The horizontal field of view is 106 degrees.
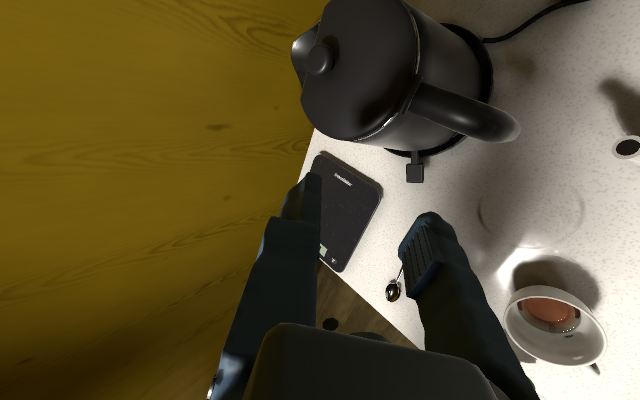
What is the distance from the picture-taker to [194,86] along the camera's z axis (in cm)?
53.1

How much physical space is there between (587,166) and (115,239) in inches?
34.56

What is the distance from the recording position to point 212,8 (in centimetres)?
47.7

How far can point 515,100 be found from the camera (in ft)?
1.00

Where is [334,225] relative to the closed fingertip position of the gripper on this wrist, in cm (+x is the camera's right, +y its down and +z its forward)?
(3.4, 5.5, 36.0)

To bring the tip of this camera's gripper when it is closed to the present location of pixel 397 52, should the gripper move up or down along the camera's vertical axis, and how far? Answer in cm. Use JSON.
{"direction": "up", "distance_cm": 10.6}

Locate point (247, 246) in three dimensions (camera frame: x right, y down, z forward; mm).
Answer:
(-307, 197, 1019)

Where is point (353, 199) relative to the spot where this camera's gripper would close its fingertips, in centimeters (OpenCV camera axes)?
(6.8, 0.0, 31.7)

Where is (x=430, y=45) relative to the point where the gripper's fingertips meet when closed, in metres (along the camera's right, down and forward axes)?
(0.090, -0.120, 0.038)

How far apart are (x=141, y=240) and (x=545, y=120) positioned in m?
0.85

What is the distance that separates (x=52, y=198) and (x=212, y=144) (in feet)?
1.06

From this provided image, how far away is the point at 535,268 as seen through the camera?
1.074ft

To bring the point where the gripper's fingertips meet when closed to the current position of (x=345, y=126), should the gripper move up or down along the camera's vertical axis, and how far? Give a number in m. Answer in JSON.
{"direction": "up", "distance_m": 0.064}

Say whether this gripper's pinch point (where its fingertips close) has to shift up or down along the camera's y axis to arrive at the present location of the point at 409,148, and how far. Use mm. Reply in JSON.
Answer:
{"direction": "up", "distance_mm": 67}

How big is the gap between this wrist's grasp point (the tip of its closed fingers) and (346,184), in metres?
0.33

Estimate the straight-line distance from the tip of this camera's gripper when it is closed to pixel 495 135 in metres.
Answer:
0.14

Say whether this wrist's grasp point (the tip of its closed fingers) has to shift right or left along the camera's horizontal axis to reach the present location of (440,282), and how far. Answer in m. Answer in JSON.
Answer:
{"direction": "right", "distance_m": 0.056}

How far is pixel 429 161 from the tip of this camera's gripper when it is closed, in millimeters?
299

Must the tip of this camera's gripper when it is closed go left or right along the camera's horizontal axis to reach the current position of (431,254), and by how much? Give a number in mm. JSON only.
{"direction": "right", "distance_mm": 56}

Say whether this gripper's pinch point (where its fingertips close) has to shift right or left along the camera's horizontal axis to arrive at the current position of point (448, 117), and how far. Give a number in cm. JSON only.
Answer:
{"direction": "right", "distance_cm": 9.7}
